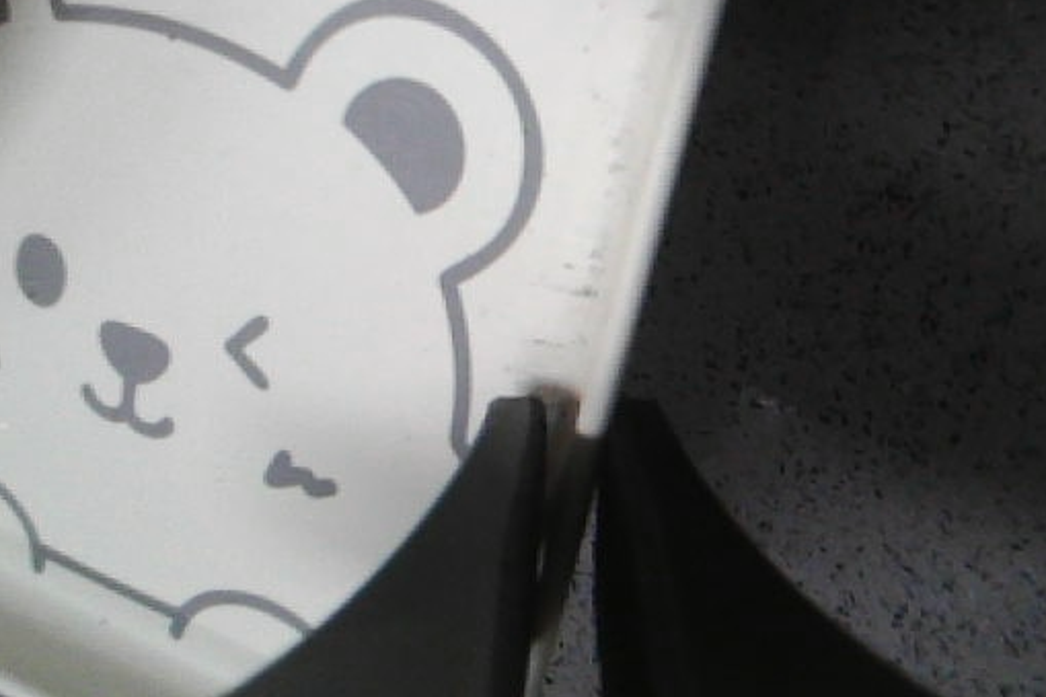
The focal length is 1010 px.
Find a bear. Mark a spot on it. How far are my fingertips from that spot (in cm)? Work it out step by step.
Where the fingertips would meet: pixel (575, 469), depth: about 12.0 cm
Bear: pixel (198, 251), depth: about 13.5 cm
Forward = object depth - fingertip depth = 13.5 - 12.0 = 1.5 cm
Right of the fingertips: about -5.0 cm
Down from the fingertips: about -2.5 cm
Total distance = sqrt(forward^2 + right^2 + down^2) = sqrt(1.5^2 + (-5.0)^2 + (-2.5)^2) = 5.8 cm
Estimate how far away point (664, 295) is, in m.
0.225
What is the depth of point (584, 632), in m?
0.237
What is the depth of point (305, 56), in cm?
12.5
